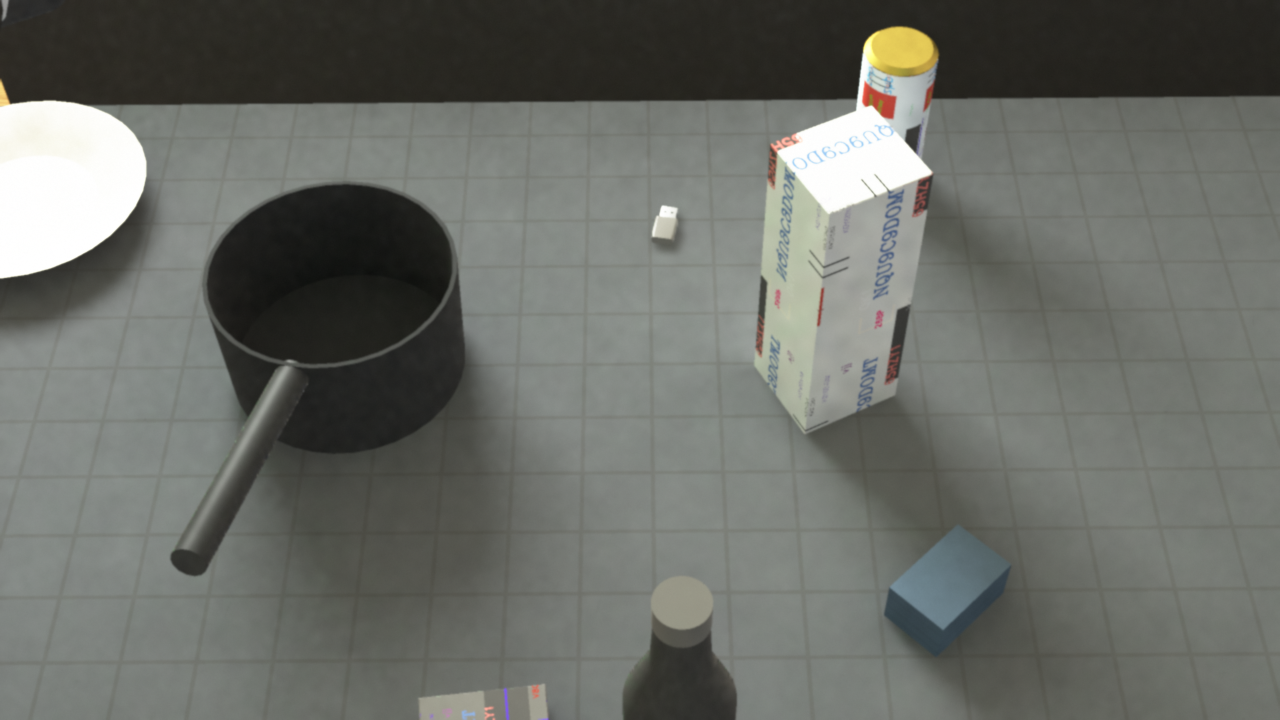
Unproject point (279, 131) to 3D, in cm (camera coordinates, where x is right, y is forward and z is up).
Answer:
(-28.9, 138.1, 18.3)

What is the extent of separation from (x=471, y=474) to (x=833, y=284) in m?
0.28

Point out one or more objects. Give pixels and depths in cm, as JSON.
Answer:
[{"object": "plug", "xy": [665, 226], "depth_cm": 130.0}, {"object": "pot", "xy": [327, 308], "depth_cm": 125.4}]

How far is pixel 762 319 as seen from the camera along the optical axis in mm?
1175

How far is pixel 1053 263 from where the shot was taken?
1.28 m

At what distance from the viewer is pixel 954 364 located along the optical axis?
48.12 inches

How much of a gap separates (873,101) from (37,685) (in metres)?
0.69

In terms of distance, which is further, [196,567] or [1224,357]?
[1224,357]

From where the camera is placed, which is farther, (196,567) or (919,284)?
(919,284)

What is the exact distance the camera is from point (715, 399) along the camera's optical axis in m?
1.20

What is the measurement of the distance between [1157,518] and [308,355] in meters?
0.59

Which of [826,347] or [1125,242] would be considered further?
[1125,242]

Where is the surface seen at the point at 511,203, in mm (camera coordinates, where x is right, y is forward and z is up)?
(-99, 1327, 121)

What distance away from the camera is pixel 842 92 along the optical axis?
1.73m

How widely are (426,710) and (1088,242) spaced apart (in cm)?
61.7

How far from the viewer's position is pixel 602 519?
3.737 ft

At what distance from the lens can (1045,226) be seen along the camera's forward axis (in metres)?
1.31

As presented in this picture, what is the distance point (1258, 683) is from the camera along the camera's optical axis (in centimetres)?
105.9
